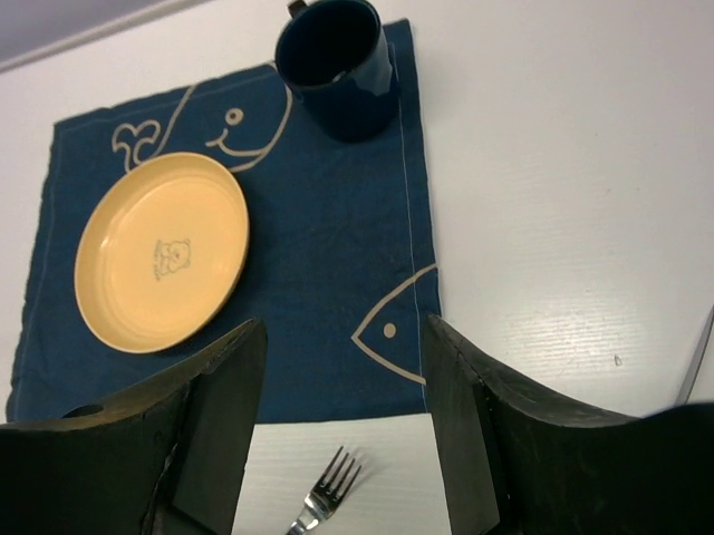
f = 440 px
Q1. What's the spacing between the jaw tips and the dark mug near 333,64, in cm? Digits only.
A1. 31.8

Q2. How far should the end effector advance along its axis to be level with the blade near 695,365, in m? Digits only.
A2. 0.052

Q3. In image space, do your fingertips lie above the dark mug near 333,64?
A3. no

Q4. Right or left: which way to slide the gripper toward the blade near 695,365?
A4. right

